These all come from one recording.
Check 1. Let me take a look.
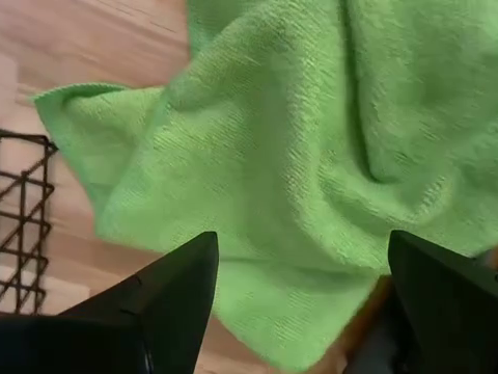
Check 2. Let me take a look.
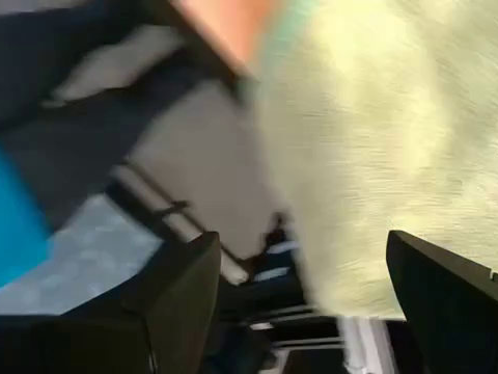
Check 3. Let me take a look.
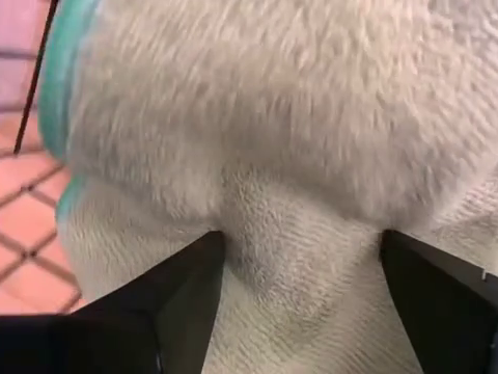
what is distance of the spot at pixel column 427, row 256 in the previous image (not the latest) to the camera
Approx. 8.0 centimetres.
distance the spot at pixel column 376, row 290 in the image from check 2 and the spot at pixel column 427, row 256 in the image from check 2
Approx. 9.4 centimetres.
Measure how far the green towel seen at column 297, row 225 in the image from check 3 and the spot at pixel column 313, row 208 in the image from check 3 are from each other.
Approx. 0.7 centimetres.
